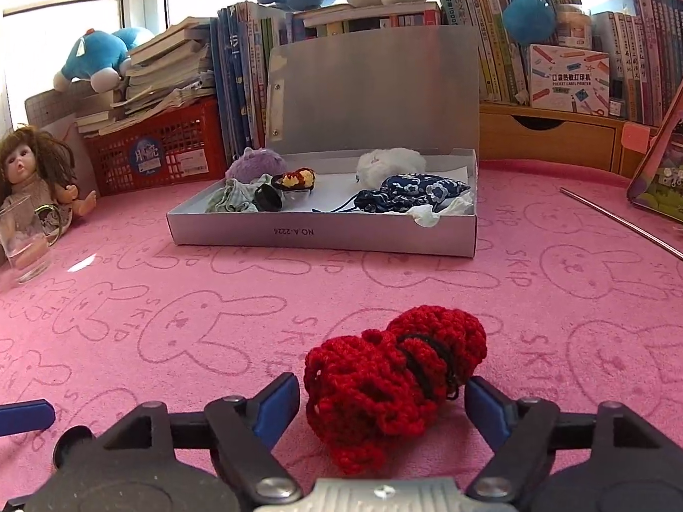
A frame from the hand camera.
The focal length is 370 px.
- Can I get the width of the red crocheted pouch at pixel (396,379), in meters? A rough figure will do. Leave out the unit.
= 0.04
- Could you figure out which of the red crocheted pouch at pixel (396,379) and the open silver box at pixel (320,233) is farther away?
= open silver box
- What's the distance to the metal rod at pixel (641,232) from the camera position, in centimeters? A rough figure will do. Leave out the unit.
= 31
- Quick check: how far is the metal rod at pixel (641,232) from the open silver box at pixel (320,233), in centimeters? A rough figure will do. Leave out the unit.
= 31
